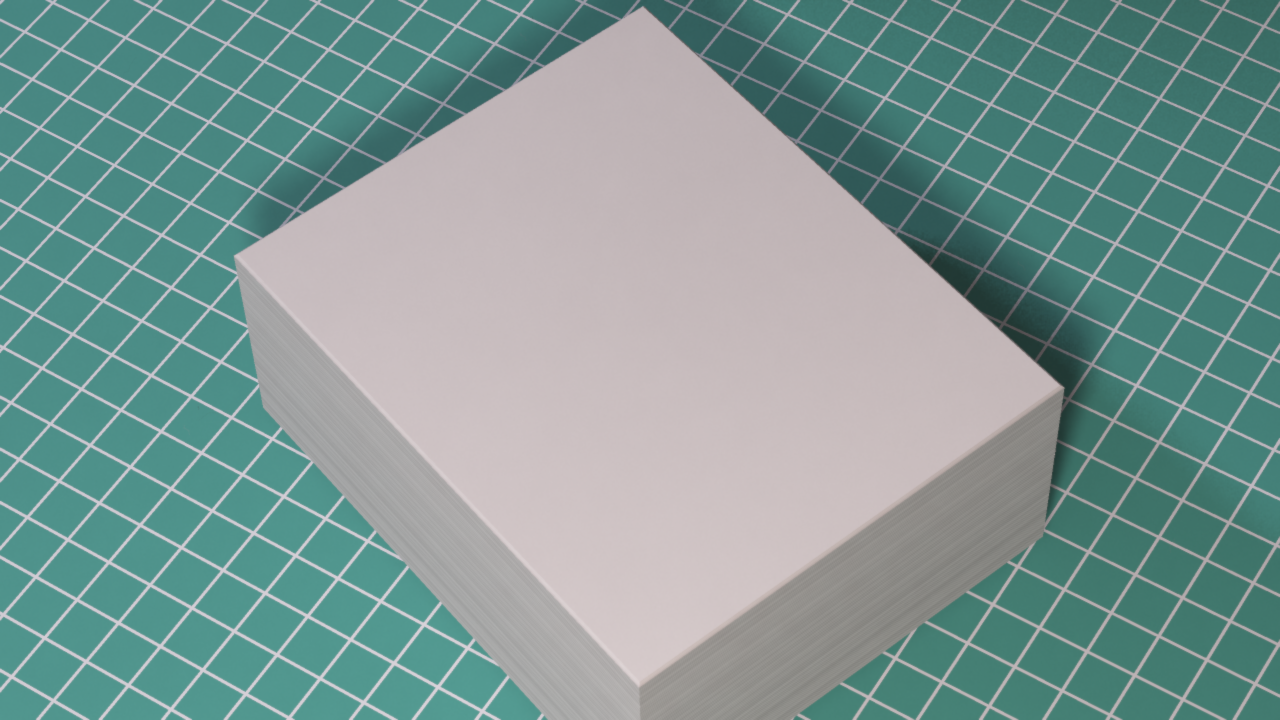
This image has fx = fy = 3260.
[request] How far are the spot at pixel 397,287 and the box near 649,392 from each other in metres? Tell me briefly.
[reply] Around 0.071 m.
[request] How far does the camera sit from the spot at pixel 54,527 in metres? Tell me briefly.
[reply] 0.852 m from the camera.
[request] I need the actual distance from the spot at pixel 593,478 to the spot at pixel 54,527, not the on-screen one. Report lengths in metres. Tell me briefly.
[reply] Best guess: 0.162 m.
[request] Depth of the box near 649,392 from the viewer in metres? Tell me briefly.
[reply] I'd estimate 0.791 m.
